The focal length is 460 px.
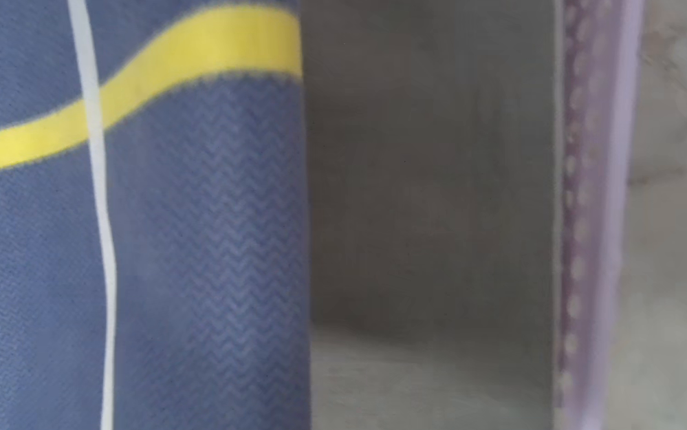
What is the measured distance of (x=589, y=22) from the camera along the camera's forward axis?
21.4 centimetres

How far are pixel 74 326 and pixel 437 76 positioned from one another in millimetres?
178

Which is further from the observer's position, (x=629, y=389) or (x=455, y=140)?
(x=629, y=389)

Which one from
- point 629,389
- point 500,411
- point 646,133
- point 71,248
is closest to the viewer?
point 71,248

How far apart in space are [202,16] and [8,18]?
0.063m

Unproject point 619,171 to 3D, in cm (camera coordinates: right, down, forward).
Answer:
(10.1, -1.3, 19.0)

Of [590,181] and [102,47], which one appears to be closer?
[102,47]

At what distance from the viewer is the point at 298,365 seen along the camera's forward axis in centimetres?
7.7

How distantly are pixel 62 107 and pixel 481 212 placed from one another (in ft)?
0.538

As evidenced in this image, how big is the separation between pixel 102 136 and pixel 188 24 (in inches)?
1.44

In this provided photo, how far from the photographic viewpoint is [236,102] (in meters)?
0.076

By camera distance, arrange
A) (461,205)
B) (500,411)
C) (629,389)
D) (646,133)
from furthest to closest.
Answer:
(646,133)
(629,389)
(461,205)
(500,411)

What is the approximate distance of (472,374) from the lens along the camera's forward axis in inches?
7.65

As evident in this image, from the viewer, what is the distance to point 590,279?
7.54 inches

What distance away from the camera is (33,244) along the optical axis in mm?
112

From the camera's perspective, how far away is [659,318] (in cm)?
26.6

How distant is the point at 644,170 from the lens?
28.0cm

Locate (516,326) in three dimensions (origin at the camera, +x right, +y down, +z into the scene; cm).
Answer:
(7.1, 4.4, 19.8)

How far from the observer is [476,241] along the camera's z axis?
8.18 inches

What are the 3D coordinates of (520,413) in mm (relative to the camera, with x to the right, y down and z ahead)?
(72, 77, 191)

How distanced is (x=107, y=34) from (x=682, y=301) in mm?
298

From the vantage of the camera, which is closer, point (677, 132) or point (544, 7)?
point (544, 7)
